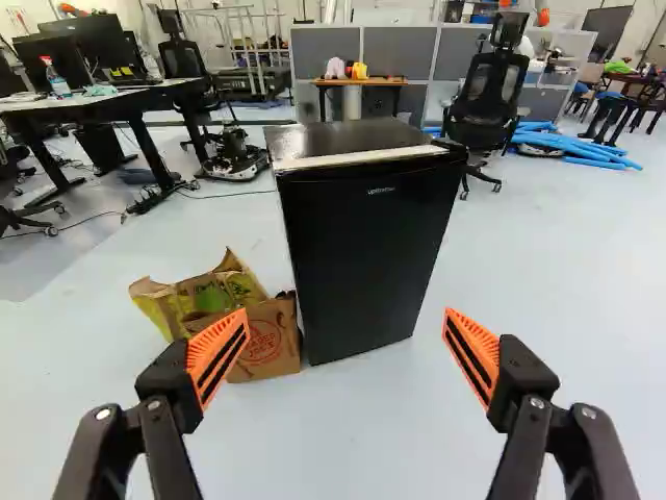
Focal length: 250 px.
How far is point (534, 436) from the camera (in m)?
0.091
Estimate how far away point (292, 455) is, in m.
0.784
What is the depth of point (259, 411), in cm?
87.9
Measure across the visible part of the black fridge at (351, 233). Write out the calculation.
Physical size ≈ 43.9 cm
Opposite edges: (288, 246), (449, 215)
Size in pixels = √((449 − 288)² + (246 − 215)²) = 164 px
